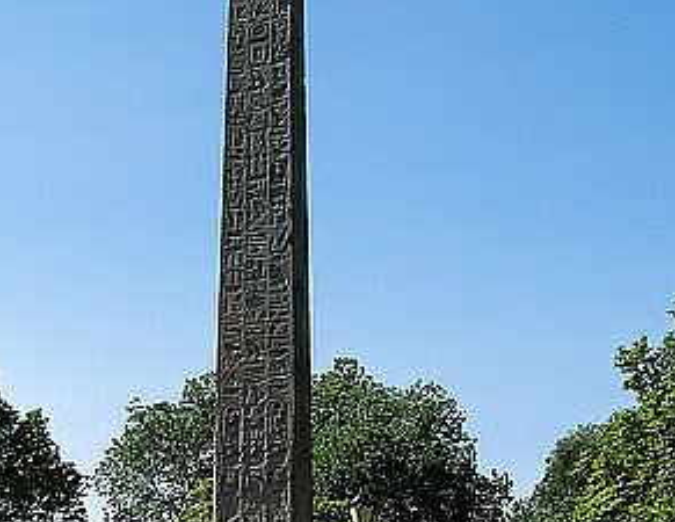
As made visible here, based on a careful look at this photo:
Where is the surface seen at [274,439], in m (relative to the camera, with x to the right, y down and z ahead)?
(-0.89, 2.55, 19.37)

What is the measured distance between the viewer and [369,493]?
41.1m

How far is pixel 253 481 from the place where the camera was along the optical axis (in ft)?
63.5

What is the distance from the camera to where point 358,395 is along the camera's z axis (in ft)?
142

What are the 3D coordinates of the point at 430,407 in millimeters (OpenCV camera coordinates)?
(2987, 4717, 43950)

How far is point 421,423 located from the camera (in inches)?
1702

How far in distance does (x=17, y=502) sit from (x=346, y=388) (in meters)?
12.0

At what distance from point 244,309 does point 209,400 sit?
2651 cm

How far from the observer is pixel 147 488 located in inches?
1759

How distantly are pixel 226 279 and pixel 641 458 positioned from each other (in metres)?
12.7

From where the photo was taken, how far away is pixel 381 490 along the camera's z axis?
41457mm

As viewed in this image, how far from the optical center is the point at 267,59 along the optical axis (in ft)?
68.5

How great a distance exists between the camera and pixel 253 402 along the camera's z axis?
19.6 metres

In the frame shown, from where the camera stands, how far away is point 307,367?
20.1 meters

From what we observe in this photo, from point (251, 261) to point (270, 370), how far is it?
5.50ft

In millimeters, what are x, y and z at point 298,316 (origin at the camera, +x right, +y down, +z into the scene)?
(-576, 813, 19853)

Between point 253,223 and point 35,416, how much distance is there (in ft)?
65.9
